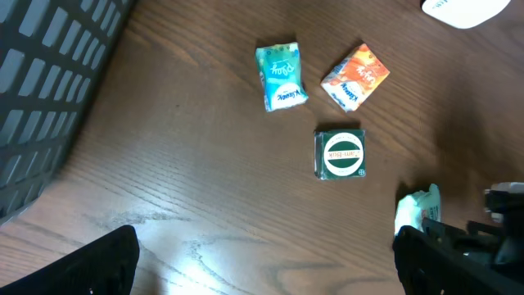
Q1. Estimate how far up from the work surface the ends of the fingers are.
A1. 9.9 inches.

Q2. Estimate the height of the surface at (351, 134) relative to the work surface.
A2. 1.0 inches.

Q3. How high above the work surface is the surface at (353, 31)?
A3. 0.0 inches.

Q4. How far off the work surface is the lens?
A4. 13.5 inches.

